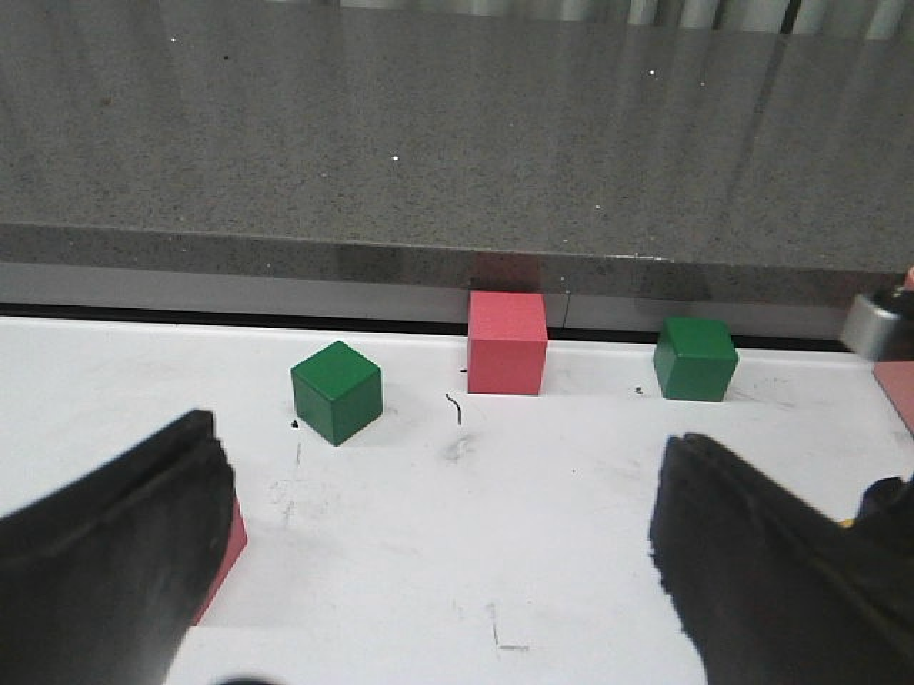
Planning a pinch grasp on the pink cube at (506,350): how wide is it? Tell me briefly.

Somewhere near 5.9 cm.

Estimate the green cube at (334,384)'s real width, not how big it looks in the image. Tell me briefly.

Looks like 7.2 cm.

Please determine how far apart the pink cube at (506,350) and the green cube at (334,384) are. Tell me briefly.

Just about 13.2 cm.

Find the depth of the green cube at (334,384). Answer in a sentence.

I'd say 50.4 cm.

